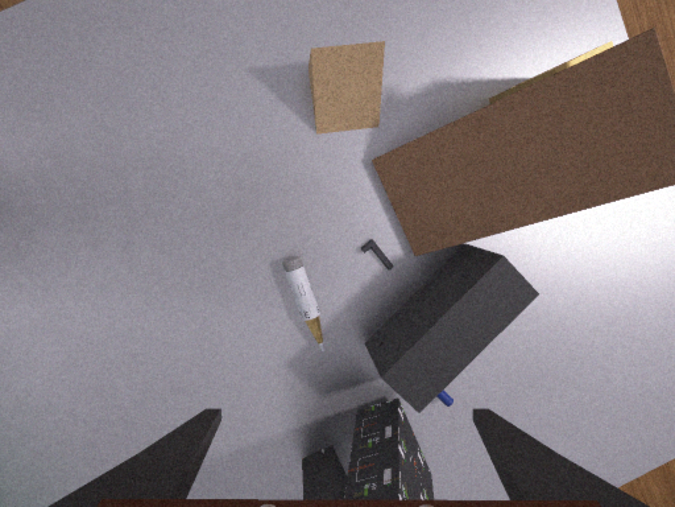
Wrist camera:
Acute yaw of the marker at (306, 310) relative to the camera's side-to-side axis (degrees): 71 deg
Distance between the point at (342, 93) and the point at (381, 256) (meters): 0.16 metres
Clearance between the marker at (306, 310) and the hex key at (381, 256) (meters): 0.06 metres
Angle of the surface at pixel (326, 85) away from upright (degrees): 47 deg
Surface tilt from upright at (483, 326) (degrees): 90 deg
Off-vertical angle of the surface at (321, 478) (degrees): 0 deg
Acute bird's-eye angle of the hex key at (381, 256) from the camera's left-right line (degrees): 51 deg
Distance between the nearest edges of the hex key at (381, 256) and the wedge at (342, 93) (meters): 0.11 metres
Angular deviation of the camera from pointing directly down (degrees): 10 deg
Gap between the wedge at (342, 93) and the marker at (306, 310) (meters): 0.12 metres
